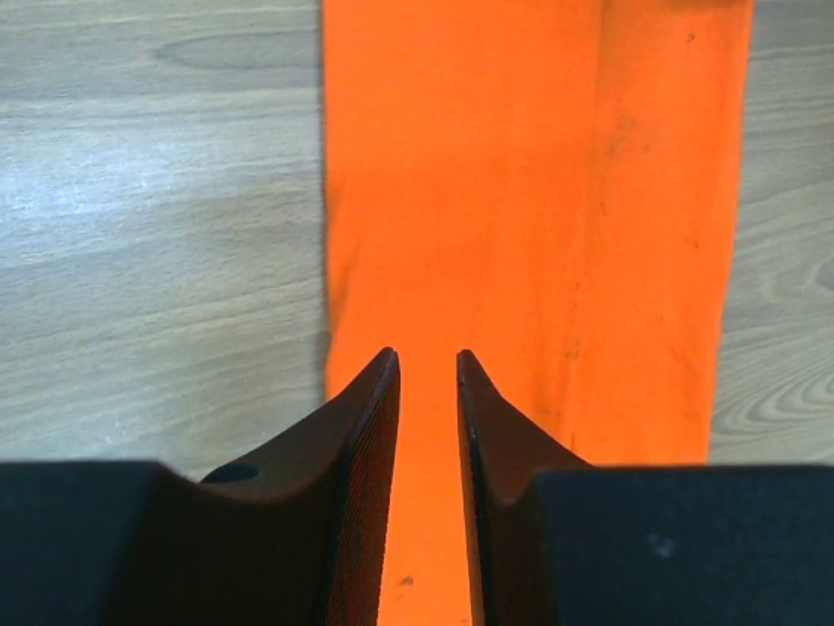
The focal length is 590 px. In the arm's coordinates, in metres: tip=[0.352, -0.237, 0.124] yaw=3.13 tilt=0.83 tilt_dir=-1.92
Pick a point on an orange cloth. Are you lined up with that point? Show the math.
Orange cloth: at (533, 78)
Going straight down, the gripper lands at: (349, 309)
Error right in the picture ≈ 0.082 m
Error up in the picture ≈ 0.099 m
Picture right, in the arm's axes = (cos(yaw), sin(yaw)) = (cos(3.13), sin(3.13)) = (-1.000, 0.012)
Picture up, in the arm's axes = (-sin(yaw), cos(yaw)) = (-0.012, -1.000)
Move = error right × picture right + error up × picture up = 0.082 × (-1.000, 0.012) + 0.099 × (-0.012, -1.000) = (-0.083, -0.098) m
Target = tip + move = (0.352, -0.237) + (-0.083, -0.098) = (0.269, -0.335) m
Distance to move = √((-0.083)² + (-0.098)²) = 0.128 m
Lined up (within 0.02 m)? 0.128 ≥ 0.02, so no
